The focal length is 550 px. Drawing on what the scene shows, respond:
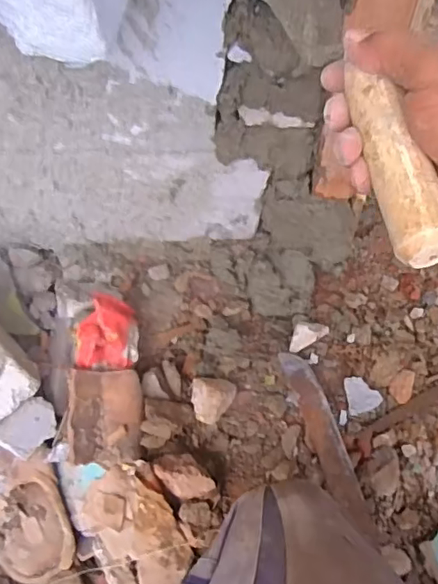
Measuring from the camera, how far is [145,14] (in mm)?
453

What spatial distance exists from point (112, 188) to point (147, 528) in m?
0.40

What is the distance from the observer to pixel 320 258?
769 mm

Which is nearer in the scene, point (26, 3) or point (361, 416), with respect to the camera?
point (26, 3)

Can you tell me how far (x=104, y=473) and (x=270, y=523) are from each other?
269mm

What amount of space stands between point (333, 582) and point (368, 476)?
238mm

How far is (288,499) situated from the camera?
0.50 meters

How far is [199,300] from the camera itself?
76.6cm

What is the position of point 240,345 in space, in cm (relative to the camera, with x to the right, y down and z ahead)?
(3.3, 7.7, 74.5)

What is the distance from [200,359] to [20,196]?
0.935 ft

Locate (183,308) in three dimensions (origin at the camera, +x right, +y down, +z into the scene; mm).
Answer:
(-43, 29, 767)

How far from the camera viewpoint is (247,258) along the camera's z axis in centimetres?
76.3

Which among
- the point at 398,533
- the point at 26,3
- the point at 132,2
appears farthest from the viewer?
the point at 398,533

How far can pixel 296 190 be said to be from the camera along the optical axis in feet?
2.13

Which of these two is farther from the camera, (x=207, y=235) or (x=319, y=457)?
(x=207, y=235)

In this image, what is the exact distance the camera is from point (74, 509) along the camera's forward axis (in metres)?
0.68

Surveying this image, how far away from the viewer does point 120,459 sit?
2.180 ft

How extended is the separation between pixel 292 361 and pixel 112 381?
0.23 m

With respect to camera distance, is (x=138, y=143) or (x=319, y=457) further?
(x=319, y=457)

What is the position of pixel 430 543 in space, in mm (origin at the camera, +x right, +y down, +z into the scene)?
(266, 318, 623)

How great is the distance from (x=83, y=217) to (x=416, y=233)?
51.3 cm

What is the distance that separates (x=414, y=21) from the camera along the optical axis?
44.1 centimetres

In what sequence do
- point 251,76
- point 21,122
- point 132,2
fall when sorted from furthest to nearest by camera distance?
point 21,122
point 251,76
point 132,2
